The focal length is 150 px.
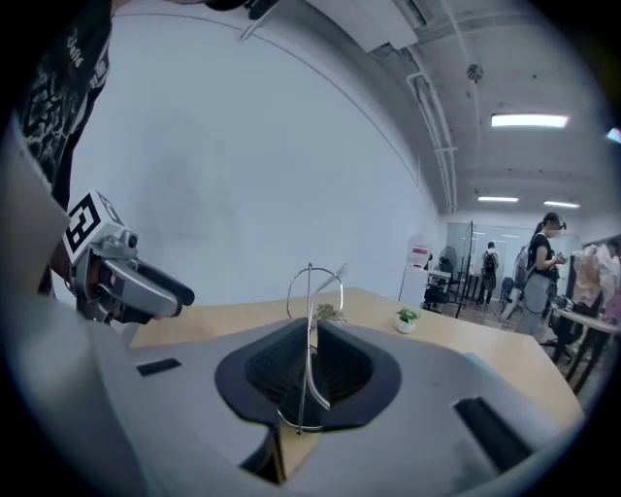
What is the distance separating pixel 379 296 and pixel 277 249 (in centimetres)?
63.7

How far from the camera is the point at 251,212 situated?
0.55 metres

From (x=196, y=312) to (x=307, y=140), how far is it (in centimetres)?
88.2

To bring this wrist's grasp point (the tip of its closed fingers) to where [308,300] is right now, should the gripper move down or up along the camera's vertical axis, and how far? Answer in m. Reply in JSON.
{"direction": "down", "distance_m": 0.182}

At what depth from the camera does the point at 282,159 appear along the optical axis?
60.4 cm

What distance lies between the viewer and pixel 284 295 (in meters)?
0.67

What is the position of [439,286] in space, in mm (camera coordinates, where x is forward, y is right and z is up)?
(2160, 2400, -791)

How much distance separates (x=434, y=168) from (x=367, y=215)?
343.5 centimetres

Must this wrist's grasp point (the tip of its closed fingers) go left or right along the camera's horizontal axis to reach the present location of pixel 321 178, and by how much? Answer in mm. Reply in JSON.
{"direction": "right", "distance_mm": 67}

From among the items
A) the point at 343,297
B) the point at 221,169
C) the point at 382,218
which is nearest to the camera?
the point at 221,169

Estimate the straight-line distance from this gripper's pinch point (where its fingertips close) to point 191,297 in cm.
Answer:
18.3

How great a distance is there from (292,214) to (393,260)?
4.355ft

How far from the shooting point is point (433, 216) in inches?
119.70

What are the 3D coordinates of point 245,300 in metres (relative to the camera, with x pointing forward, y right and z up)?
(0.554, -0.266, -0.231)

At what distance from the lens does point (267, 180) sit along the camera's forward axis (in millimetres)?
572

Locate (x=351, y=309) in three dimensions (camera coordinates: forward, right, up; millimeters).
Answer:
(587, 177, -278)

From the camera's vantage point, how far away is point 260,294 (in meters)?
0.59

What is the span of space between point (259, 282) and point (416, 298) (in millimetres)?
2126

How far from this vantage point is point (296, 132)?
0.63m

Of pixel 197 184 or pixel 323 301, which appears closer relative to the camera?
pixel 197 184

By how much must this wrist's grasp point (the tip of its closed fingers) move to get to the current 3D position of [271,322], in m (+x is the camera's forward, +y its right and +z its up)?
(0.302, -0.113, -0.186)

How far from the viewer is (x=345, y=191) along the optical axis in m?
0.88

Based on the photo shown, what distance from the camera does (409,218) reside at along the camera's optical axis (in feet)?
5.83

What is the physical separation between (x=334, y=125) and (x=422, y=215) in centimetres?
240.3

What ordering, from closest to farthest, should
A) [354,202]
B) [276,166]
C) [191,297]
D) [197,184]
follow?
1. [191,297]
2. [197,184]
3. [276,166]
4. [354,202]

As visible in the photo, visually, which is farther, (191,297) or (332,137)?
(332,137)

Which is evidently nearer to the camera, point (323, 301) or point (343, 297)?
point (323, 301)
